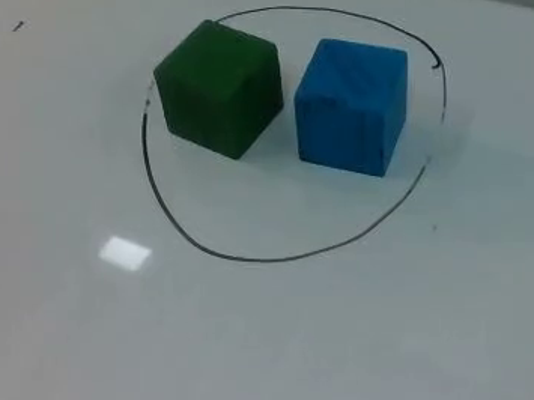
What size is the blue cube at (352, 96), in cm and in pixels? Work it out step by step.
Real size ≈ 6.9 cm
Edge pixels: (340, 169), (361, 44)
Size in the image = √((361 - 340)² + (169 - 44)²) = 127 px
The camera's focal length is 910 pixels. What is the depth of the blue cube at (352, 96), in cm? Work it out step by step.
Depth = focal length × real size / size in the image = 910 × 6.9 / 127 = 49.4 cm
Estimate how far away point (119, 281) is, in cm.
46.5
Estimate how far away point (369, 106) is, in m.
0.467
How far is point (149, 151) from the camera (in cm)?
52.5
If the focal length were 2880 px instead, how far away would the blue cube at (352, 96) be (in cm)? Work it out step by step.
Depth = focal length × real size / size in the image = 2880 × 6.9 / 127 = 156.5 cm
